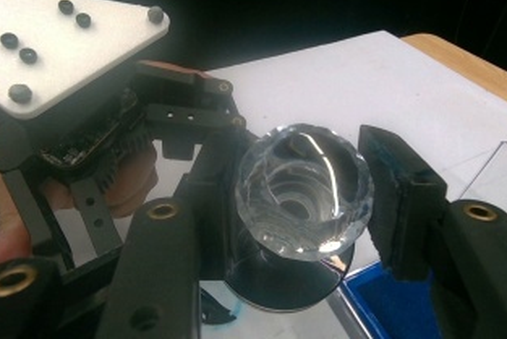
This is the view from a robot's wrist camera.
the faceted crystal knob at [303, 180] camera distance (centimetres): 9.1
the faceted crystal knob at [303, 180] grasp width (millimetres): 34
